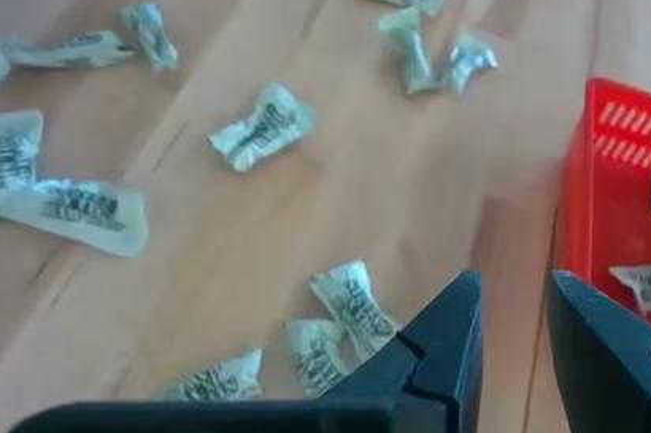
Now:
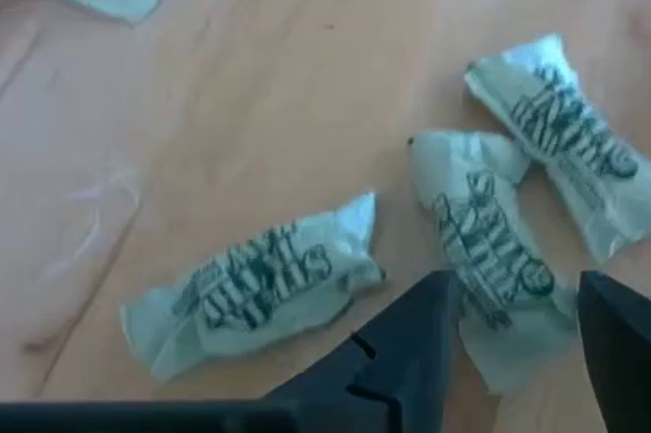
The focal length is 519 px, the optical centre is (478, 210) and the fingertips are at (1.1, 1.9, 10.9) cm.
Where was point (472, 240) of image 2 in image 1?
[313, 374]
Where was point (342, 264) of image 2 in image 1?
[243, 385]
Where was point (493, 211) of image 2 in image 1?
[324, 358]
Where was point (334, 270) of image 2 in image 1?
[239, 389]
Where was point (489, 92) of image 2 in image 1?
[322, 292]
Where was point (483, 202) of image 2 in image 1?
[319, 354]
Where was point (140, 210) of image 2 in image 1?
[133, 360]
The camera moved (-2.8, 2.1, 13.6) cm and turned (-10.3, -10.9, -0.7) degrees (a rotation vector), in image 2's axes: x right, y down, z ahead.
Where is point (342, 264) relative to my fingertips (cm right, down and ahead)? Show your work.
In image 1: (243, 385)
Lens distortion: small
Corrected for the turn = (243, 385) rotated by (10.3, 10.9, 0.7) degrees = (359, 276)
Disparity in x = 359 - 342 = 17 px
Pixels from centre = 359 - 478 = -119 px
Depth = (focal length * move right - pixels from centre * move ahead) / disparity = (519 * (-2.8) - (-119) * 13.6) / 17 = (-1453.2 - (-1618.4)) / 17 = 165.2 / 17 = 9.7 cm
Right of the camera = (x - centre x) * depth / focal length = (342 - 478) * 9.7 / 519 = -2.5 cm
Down from the camera = (y - centre y) * depth / focal length = (264 - 210) * 9.7 / 519 = 1.0 cm
Offset = (right, down, depth) - fingertips = (-2.5, 1.0, 9.7) - (1.1, 1.9, 10.9) = (-3.6, -0.9, -1.2) cm
Between the fingers? maybe
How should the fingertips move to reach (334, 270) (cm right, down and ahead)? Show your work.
In image 1: (239, 389)
Lens distortion: small
Corrected for the turn = (239, 389) rotated by (10.3, 10.9, 0.7) degrees = (356, 280)
Disparity in x = 356 - 334 = 22 px
Pixels from centre = 356 - 478 = -122 px
Depth = (focal length * move right - pixels from centre * move ahead) / disparity = (519 * (-2.8) - (-122) * 13.6) / 22 = (-1453.2 - (-1659.2)) / 22 = 206 / 22 = 9.4 cm
Right of the camera = (x - centre x) * depth / focal length = (334 - 478) * 9.4 / 519 = -2.6 cm
Down from the camera = (y - centre y) * depth / focal length = (270 - 210) * 9.4 / 519 = 1.1 cm
Offset = (right, down, depth) - fingertips = (-2.6, 1.1, 9.4) - (1.1, 1.9, 10.9) = (-3.7, -0.8, -1.5) cm
Between the fingers? maybe
